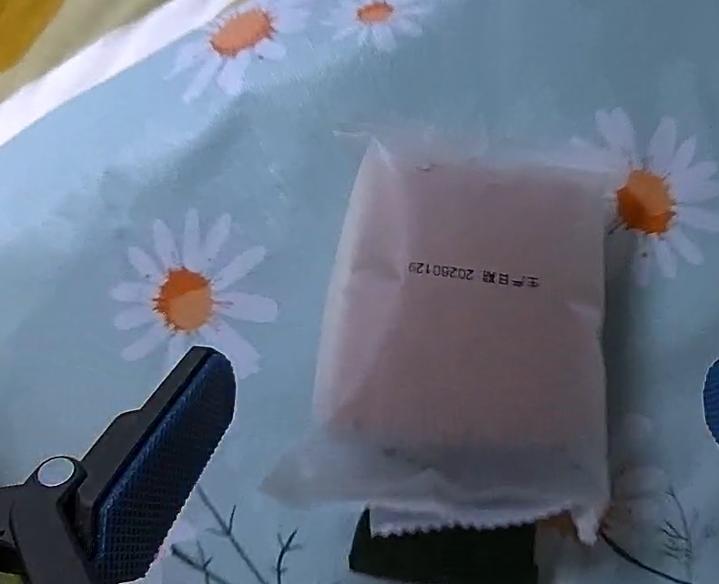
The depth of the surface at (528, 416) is 12.0 cm.
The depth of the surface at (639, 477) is 15.2 cm.
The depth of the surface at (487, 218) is 13.2 cm.
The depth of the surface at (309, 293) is 16.5 cm.
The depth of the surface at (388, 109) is 17.2 cm.
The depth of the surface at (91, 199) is 17.7 cm.
